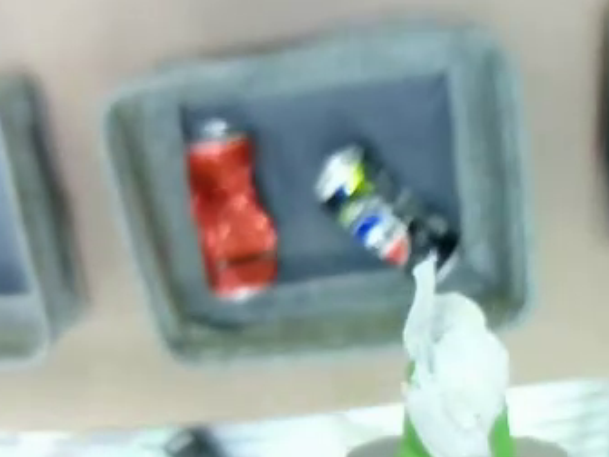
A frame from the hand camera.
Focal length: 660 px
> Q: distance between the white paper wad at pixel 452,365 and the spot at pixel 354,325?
40.1 cm
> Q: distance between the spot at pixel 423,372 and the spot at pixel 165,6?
43.4 cm
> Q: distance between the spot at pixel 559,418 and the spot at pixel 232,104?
53.2 cm
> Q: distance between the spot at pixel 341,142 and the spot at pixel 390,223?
7.5 cm
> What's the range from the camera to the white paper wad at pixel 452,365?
12.3 cm
